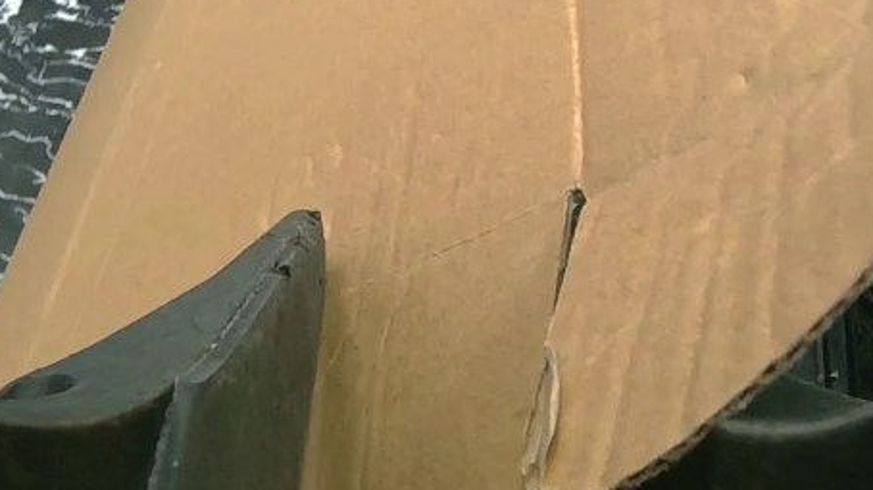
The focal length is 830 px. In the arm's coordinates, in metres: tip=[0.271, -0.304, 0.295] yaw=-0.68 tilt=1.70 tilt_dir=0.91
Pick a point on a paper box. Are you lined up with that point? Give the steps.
Paper box: at (500, 50)
Where the gripper would land if lowered vertically: (421, 233)
Gap right in the image ≈ 0.009 m
Gap up in the image ≈ 0.014 m
Image right, in the arm's axes = (cos(yaw), sin(yaw)) = (cos(-0.68), sin(-0.68)) = (0.778, -0.629)
Image up, in the arm's axes = (-sin(yaw), cos(yaw)) = (0.629, 0.778)
Move = gap right · image right + gap up · image up = 0.009 · (0.778, -0.629) + 0.014 · (0.629, 0.778) = (0.016, 0.005) m
New position = tip + move = (0.271, -0.304) + (0.016, 0.005) = (0.287, -0.299) m
Length of the move = √(0.016² + 0.005²) = 0.017 m
Lined up (within 0.02 m)? 0.017 < 0.02, so yes
